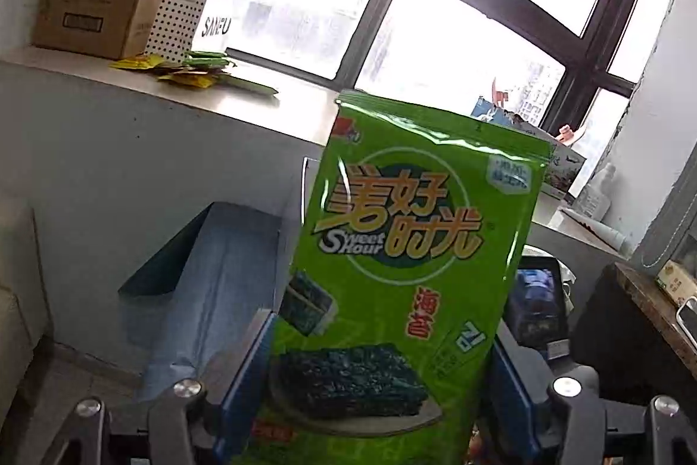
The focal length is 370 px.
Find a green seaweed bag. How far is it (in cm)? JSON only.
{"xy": [395, 301], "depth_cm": 10.9}
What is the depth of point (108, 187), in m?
0.48
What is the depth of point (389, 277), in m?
0.11
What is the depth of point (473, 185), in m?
0.12
